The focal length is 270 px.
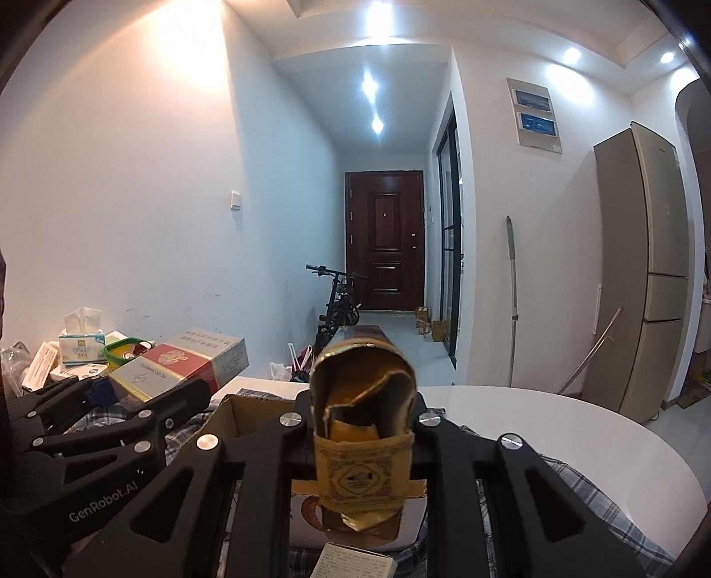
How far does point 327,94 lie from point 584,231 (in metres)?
2.37

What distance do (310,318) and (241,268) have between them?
1.28 meters

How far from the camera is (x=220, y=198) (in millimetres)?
1165

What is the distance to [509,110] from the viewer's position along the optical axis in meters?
1.17

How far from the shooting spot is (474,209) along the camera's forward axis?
1373 mm

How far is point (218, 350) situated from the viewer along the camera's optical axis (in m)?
0.15

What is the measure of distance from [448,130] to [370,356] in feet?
9.12

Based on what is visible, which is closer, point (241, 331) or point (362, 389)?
point (362, 389)

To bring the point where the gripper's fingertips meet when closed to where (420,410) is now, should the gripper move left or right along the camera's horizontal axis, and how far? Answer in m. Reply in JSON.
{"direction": "right", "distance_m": 0.022}

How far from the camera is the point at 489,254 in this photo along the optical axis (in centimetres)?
136.0

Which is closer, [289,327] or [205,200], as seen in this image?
[205,200]

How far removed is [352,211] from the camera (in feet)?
13.51

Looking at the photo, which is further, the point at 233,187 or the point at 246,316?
the point at 246,316

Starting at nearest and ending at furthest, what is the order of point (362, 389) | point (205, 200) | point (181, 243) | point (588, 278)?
point (362, 389)
point (181, 243)
point (205, 200)
point (588, 278)

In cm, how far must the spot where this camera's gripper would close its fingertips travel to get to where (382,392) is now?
6.2

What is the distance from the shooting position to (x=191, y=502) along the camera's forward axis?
0.04m

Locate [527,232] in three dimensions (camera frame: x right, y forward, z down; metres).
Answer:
(0.977, 1.294, -0.363)

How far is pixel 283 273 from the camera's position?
197.9 centimetres

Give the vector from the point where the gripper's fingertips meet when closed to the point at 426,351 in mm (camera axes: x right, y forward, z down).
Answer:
(731, 2538, 514)

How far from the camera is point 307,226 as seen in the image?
8.129 ft

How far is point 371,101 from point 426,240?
7.362 feet

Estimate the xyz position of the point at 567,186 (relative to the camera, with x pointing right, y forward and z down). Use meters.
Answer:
(1.303, 1.188, -0.675)

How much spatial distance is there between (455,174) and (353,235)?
2165mm

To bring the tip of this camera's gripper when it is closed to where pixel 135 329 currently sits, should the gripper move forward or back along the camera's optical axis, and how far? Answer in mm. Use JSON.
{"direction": "forward", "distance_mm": 573}

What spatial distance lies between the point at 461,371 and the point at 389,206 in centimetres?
304.8

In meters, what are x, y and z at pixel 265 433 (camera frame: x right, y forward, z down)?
(-0.027, 0.073, 0.042)

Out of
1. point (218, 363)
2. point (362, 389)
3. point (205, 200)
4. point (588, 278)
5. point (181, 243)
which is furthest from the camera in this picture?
point (588, 278)
